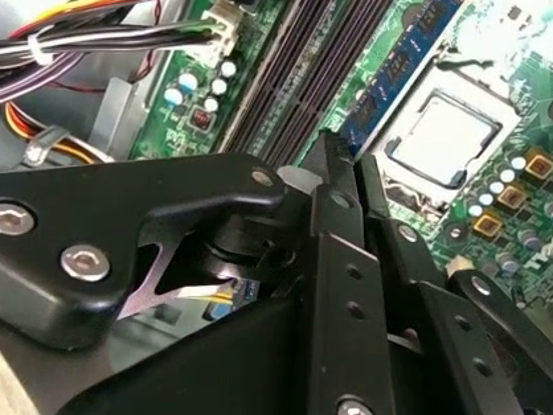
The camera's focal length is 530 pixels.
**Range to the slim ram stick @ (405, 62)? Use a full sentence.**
The camera sees the slim ram stick @ (405, 62) at a depth of 0.212m.

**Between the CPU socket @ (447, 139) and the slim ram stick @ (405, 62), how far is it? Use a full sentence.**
Going straight from the slim ram stick @ (405, 62) to the CPU socket @ (447, 139) covers 0.039m.

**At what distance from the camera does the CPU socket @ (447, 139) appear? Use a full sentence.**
The CPU socket @ (447, 139) has a depth from the camera of 0.224m.

